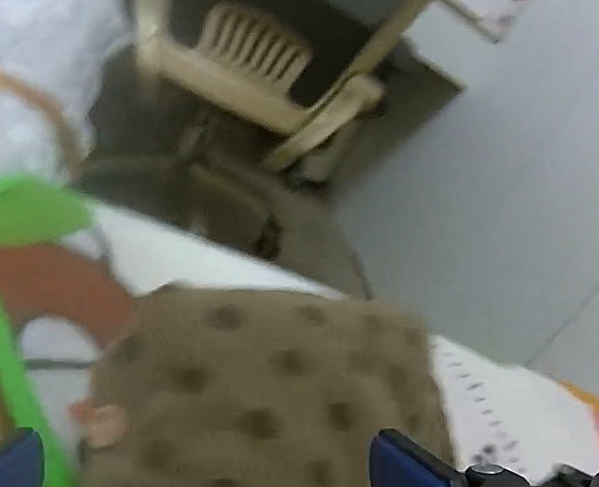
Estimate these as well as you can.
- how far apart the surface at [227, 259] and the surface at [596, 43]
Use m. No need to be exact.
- 1.19 meters
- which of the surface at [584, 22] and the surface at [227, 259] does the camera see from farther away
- The surface at [584, 22]
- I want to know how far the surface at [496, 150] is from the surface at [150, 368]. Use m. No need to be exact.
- 1.35 meters
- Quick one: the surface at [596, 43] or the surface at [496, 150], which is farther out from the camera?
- The surface at [496, 150]
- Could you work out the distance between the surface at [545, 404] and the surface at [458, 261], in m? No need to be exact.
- 0.94 meters
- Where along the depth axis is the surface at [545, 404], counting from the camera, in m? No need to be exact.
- 0.46 meters
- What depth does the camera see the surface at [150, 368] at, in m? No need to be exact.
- 0.17 meters
